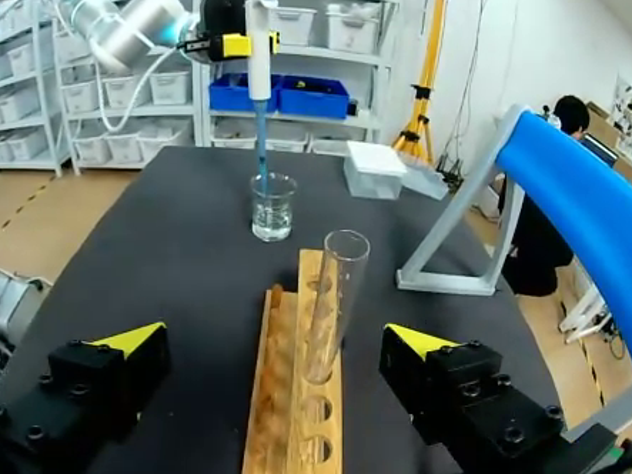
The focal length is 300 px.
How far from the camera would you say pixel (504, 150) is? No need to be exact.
0.3 metres
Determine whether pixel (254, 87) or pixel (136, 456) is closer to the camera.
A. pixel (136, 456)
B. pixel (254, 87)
A. pixel (136, 456)
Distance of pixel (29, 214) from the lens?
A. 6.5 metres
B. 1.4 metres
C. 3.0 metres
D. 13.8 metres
B. 1.4 metres
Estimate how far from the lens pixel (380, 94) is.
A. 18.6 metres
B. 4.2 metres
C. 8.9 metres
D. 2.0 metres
D. 2.0 metres
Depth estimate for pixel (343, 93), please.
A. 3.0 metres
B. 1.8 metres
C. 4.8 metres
B. 1.8 metres
